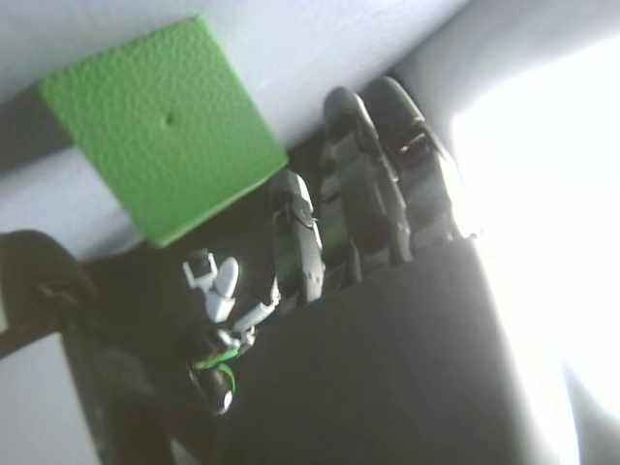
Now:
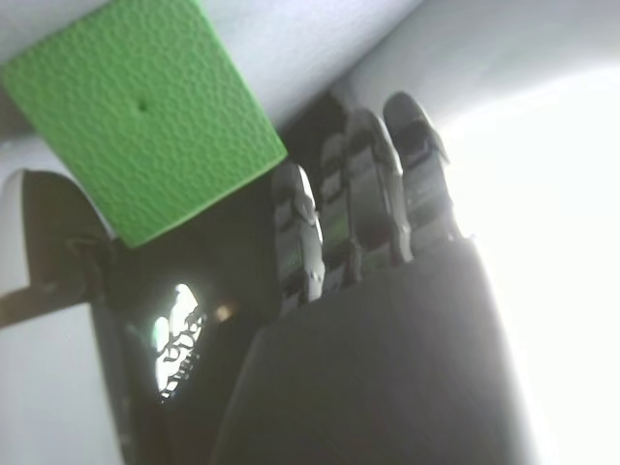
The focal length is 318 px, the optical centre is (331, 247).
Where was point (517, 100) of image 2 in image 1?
[558, 66]
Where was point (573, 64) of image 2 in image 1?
[601, 35]
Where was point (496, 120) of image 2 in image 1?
[540, 84]
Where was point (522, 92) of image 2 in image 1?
[562, 60]
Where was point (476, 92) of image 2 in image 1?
[523, 62]
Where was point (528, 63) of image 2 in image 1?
[566, 36]
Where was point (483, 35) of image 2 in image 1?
[530, 17]
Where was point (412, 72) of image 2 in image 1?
[470, 49]
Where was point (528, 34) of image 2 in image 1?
[565, 14]
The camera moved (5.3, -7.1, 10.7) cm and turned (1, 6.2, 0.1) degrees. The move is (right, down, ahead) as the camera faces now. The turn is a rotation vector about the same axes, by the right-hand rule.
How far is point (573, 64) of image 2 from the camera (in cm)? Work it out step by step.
Same point in image 1: (601, 35)
Lens distortion: too large to triangulate
Depth by eye ≈ 24.8 cm
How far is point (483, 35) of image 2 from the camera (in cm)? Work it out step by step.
Same point in image 1: (530, 17)
Lens distortion: small
With the camera's turn undone = (530, 17) rotated by (-1, -6.2, -0.1) degrees = (483, 38)
Shift in y = 38 − 35 = 3 px, too small to triangulate
Depth by eye ≈ 27.8 cm
